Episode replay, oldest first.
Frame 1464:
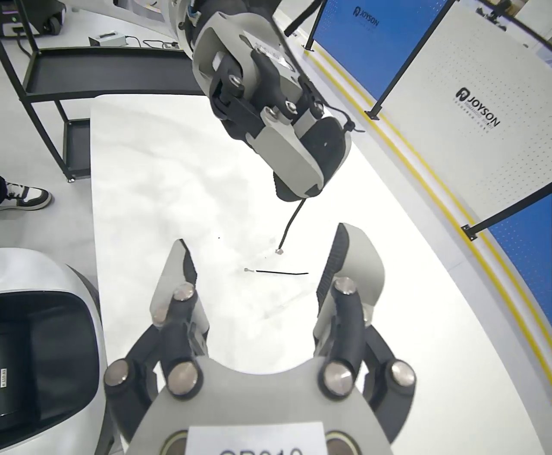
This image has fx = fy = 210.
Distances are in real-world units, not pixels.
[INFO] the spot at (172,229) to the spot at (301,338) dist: 9.0 inches
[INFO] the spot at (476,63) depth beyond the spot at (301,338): 27.7 inches
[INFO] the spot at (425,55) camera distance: 45.4 inches
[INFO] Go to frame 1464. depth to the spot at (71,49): 24.3 inches
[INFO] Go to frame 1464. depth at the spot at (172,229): 11.6 inches
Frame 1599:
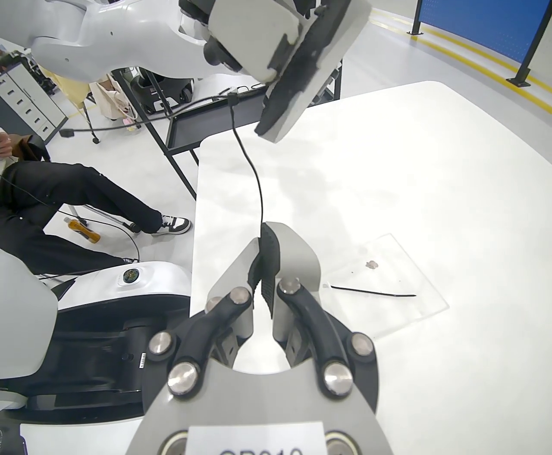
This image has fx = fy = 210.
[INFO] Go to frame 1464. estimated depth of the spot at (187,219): 12.1 inches
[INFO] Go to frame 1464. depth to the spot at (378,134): 60.6 inches
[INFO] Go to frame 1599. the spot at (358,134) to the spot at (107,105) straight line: 65.4 inches
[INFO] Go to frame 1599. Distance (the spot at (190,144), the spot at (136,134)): 41.2 inches
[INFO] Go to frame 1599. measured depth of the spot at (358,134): 15.4 inches
